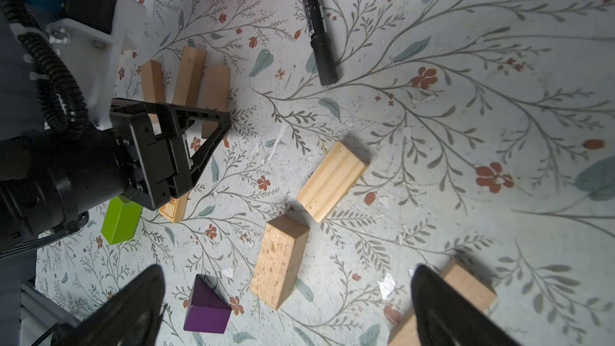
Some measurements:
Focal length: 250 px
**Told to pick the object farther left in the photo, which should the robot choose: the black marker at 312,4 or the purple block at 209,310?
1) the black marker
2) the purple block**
2

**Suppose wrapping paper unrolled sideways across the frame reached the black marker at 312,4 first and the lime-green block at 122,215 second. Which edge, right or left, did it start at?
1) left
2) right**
2

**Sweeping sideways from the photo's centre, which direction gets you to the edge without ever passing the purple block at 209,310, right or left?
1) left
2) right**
2

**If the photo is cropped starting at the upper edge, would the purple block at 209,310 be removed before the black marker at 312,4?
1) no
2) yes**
1

